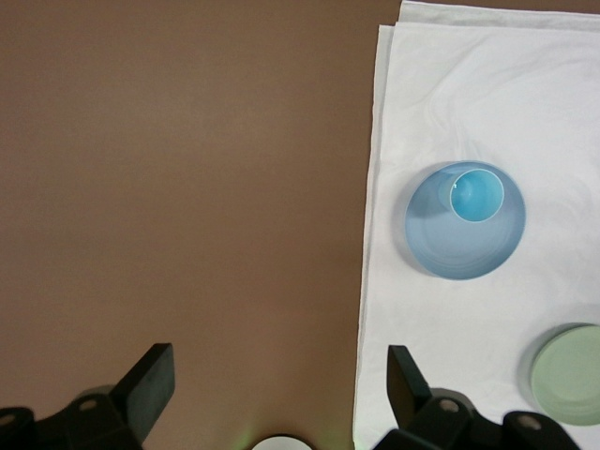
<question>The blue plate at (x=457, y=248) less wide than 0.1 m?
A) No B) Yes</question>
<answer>A) No</answer>
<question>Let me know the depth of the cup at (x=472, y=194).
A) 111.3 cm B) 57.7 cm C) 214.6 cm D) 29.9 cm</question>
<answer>B) 57.7 cm</answer>
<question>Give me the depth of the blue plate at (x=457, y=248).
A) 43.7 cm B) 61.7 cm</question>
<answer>B) 61.7 cm</answer>
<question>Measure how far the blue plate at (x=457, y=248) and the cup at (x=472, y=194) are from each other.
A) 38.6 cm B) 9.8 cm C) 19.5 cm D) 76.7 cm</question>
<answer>B) 9.8 cm</answer>
